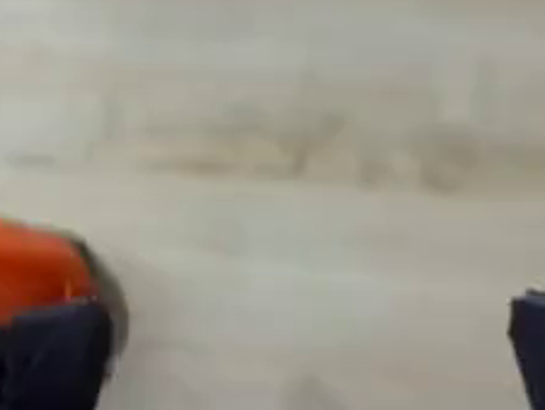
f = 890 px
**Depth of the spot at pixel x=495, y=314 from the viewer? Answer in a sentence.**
I'd say 421 mm.

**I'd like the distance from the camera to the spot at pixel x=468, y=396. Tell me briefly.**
About 405 mm.

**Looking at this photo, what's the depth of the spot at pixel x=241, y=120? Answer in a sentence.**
Its depth is about 491 mm.

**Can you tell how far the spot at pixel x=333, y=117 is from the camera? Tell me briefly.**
Approximately 483 mm.

